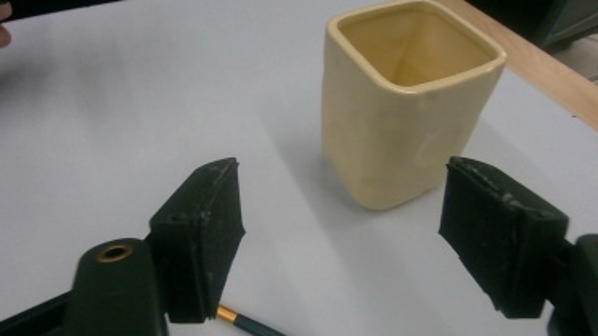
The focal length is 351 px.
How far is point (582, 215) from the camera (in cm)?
26.3
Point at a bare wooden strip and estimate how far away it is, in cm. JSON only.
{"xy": [588, 104], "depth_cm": 36.8}
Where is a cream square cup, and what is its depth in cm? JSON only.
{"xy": [407, 104], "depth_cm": 17.4}
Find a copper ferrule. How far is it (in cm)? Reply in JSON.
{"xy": [227, 314], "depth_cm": 20.7}
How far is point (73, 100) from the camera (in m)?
0.33
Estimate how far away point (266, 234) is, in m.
0.25
